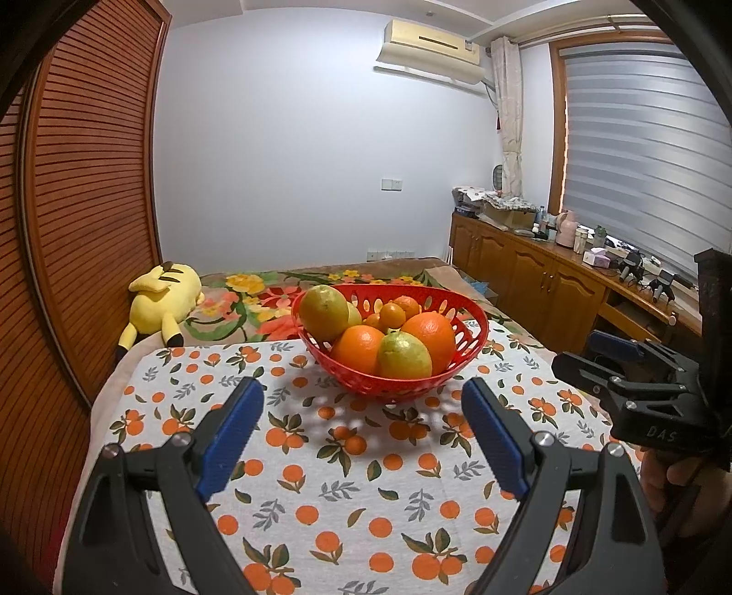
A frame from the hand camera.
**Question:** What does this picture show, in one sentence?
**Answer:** It shows a gripper's view of a basket of fruit on a patterned cloth in a room with wooden furnishings.

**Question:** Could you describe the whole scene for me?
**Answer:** A basket of mixed fruit sits on a cloth printed with oranges and leaves, with the dark jaws of a gripper reaching in from the bottom. A yellow plush toy lies to the left near a louvred wooden door, and another handheld gripper is visible on the right. Behind them are a pale wall with an air conditioner, a wooden cabinet with clutter on top, and a window with a striped blind.

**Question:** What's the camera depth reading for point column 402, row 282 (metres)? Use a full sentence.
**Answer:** Measured from the camera, point column 402, row 282 is 1.44 meters away.

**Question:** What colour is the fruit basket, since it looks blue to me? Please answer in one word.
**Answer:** Red

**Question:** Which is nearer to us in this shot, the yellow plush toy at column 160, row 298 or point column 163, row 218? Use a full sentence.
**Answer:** In this photo, of the yellow plush toy at column 160, row 298 and point column 163, row 218, the one closer to the camera is the yellow plush toy at column 160, row 298.

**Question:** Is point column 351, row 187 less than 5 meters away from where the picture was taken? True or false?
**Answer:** true

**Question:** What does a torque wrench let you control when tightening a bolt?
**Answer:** How much torque is applied

